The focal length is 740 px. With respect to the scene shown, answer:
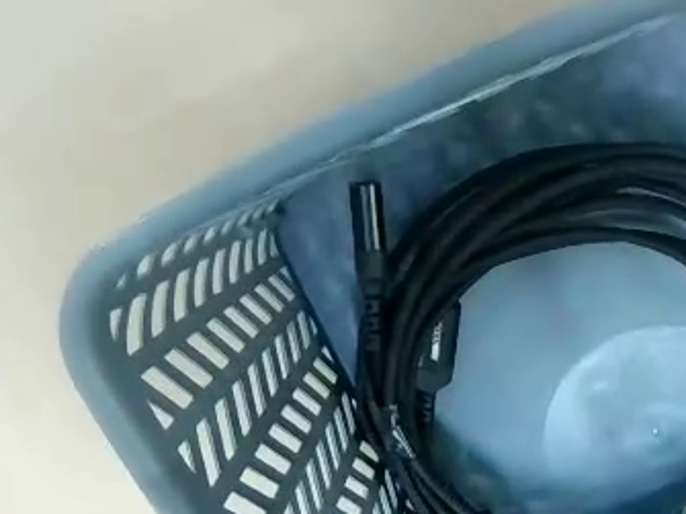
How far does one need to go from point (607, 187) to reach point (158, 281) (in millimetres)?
143

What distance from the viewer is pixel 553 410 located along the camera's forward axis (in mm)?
266

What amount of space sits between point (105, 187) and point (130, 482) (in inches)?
5.17

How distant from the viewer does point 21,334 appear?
30.6cm

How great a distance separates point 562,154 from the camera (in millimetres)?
232

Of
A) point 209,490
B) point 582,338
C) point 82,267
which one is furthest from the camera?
point 582,338

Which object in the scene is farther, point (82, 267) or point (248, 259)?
point (248, 259)

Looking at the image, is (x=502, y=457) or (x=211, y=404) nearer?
(x=211, y=404)

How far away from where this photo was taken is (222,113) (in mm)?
264

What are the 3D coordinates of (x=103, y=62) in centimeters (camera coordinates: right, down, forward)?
(-9.2, -7.4, 26.7)

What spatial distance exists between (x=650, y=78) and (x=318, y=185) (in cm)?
11.9

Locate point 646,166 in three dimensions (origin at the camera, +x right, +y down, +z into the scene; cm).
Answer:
(9.7, -3.1, 22.5)

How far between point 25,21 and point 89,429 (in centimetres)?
17.3

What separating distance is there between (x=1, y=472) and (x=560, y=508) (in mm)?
264

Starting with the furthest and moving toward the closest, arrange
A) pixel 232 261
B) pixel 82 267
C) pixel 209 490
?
pixel 232 261, pixel 209 490, pixel 82 267

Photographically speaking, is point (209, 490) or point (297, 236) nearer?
point (209, 490)

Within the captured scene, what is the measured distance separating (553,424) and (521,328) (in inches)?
1.63

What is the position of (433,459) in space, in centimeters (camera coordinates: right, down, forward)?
(3.3, 7.7, 27.2)

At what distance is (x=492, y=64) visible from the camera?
12.3 centimetres

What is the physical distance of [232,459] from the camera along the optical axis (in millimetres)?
183

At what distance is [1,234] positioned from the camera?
0.967 ft

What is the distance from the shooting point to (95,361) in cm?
15.3

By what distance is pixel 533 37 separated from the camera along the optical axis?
12.0 cm
